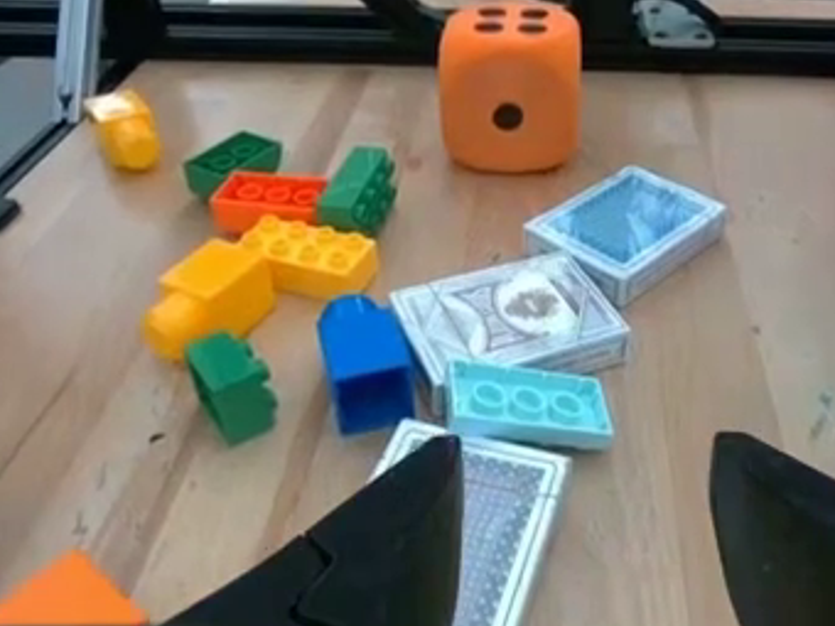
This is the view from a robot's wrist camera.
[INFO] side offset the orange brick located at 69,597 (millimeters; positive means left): +140
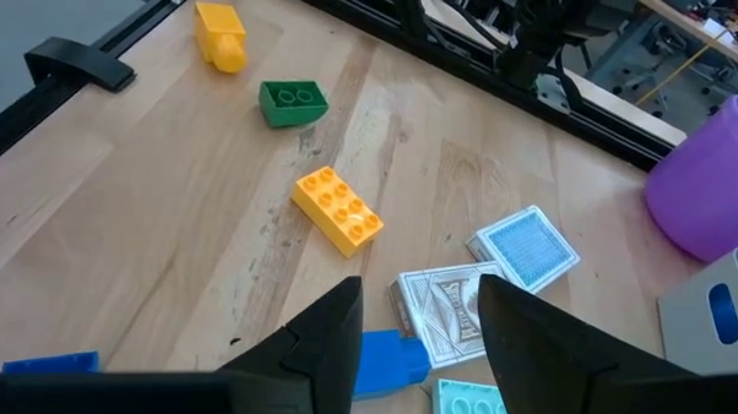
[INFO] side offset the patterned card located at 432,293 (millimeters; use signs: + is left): -23
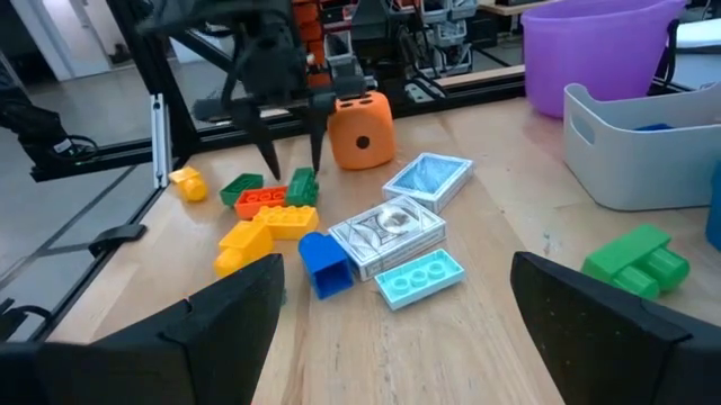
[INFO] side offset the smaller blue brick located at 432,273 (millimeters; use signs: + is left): -43
